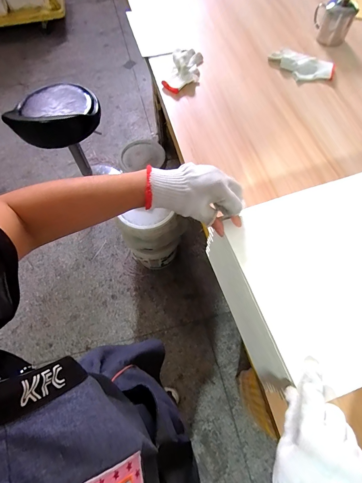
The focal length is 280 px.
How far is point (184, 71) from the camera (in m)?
0.81
